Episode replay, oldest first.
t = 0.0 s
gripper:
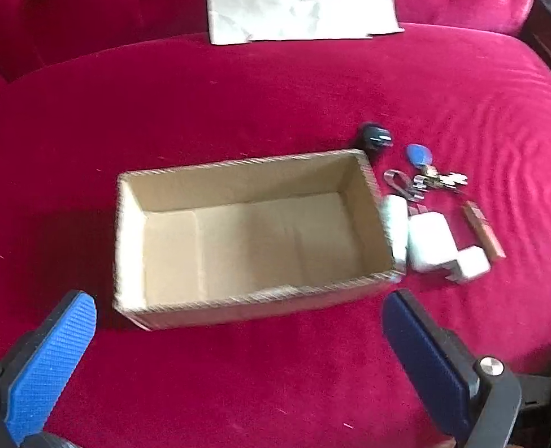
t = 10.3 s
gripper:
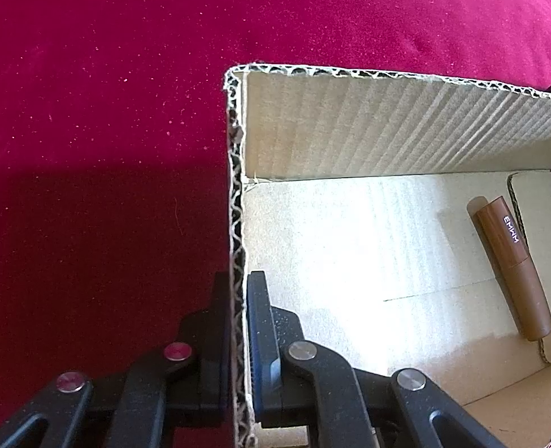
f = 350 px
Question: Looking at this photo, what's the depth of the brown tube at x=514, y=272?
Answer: 134mm.

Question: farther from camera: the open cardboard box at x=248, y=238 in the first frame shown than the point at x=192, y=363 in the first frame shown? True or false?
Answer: True.

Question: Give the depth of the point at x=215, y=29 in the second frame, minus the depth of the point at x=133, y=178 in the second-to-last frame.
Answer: -100mm.

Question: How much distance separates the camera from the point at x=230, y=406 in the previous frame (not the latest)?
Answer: 261mm.

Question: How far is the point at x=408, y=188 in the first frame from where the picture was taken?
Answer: 358mm.

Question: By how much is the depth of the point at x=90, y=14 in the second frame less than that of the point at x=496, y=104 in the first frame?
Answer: 260mm.

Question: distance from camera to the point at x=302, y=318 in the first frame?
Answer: 296mm.

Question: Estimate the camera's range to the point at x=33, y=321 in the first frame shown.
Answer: 264mm.

